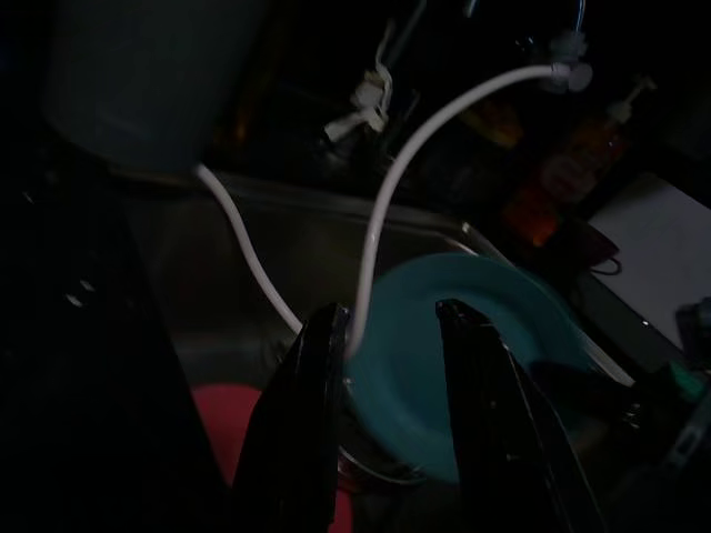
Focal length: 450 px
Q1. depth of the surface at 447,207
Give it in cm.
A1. Around 66.3cm

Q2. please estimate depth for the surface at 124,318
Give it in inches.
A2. Around 8.2in

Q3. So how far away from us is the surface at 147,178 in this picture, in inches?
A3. Around 13.0in

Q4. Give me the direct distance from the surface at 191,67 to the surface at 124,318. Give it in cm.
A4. Around 16.1cm

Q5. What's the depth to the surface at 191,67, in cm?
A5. Around 27.6cm

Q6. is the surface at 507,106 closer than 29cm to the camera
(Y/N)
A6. N

